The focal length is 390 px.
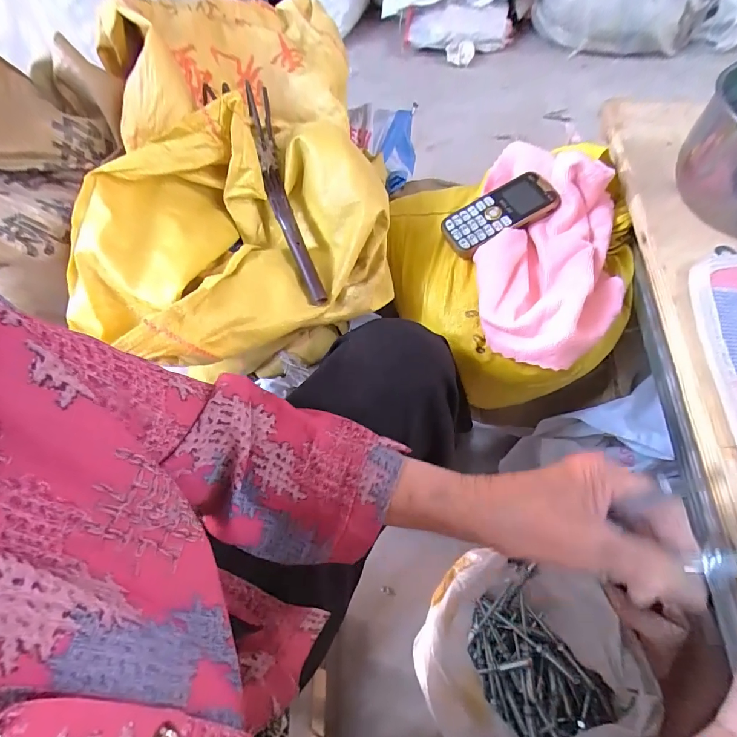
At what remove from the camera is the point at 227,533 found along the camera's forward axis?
31.1cm

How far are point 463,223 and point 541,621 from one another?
1.888ft

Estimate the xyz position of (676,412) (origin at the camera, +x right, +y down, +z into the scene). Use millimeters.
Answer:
(297, 43, 378)

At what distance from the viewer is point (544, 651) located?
0.558 m

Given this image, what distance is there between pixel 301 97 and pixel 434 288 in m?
0.307

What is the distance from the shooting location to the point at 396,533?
72.4cm

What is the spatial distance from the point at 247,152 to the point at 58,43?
0.911ft

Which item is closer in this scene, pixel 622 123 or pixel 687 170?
pixel 687 170

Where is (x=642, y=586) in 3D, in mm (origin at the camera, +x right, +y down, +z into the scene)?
(153, 121, 219)

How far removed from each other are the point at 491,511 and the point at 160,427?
215 millimetres

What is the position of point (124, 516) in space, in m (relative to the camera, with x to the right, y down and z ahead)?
(-0.137, 0.083, 0.221)

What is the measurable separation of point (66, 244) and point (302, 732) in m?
0.737

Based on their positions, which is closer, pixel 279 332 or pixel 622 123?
pixel 279 332

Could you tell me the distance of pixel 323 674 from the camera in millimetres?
614

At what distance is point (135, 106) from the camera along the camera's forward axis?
40.7 cm

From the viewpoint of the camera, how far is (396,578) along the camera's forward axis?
2.272ft

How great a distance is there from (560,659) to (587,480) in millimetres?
490

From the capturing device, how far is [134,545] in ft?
0.747

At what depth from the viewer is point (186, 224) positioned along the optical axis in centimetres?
40.7

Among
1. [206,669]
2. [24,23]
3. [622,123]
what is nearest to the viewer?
[206,669]

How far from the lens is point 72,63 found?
450 mm

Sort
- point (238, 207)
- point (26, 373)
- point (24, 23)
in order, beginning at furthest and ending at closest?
point (24, 23)
point (238, 207)
point (26, 373)

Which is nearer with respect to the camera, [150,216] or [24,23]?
[150,216]
